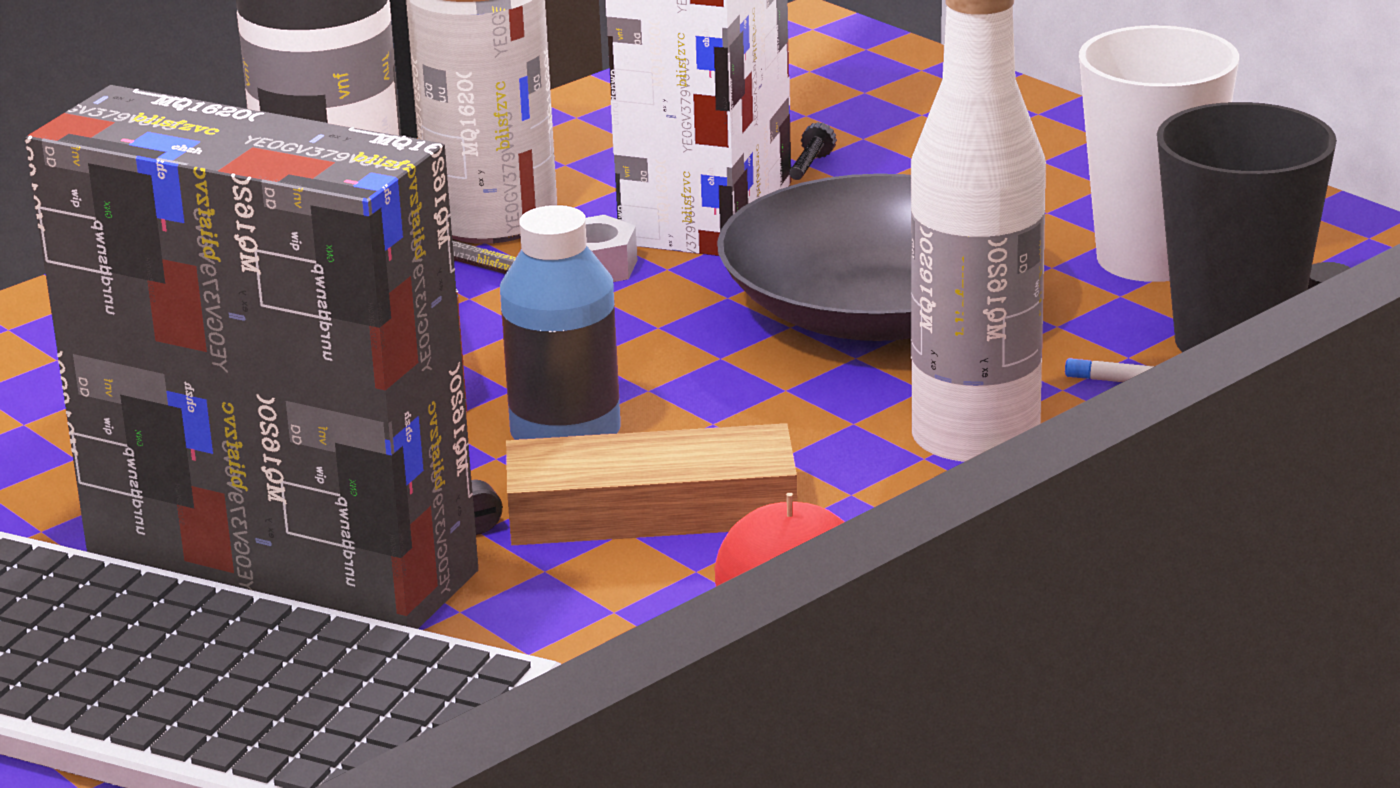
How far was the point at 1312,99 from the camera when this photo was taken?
1.854 metres

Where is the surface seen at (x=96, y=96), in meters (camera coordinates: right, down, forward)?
(-0.256, -0.126, 1.329)

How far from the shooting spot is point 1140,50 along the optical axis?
1604 mm

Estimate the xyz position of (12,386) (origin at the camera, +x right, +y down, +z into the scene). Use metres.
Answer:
(-0.338, -0.004, 1.539)

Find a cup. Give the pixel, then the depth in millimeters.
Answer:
(1240, 215), 1462 millimeters

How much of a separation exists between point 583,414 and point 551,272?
0.072 m

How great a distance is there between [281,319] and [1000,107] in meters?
0.331

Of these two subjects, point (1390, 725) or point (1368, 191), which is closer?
point (1390, 725)

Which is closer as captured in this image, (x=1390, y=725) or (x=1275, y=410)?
(x=1275, y=410)

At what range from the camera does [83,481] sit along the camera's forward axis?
137.0cm

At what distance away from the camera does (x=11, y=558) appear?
4.466ft

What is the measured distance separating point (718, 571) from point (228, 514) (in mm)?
216

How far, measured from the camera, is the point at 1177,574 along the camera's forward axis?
80.8cm

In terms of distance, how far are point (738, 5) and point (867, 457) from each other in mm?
273

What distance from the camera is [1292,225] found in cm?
147.0

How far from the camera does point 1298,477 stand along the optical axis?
0.831 meters

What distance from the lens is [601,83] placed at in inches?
72.90

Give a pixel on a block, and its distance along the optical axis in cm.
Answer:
(645, 482), 138.0 cm

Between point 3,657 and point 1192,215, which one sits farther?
point 1192,215
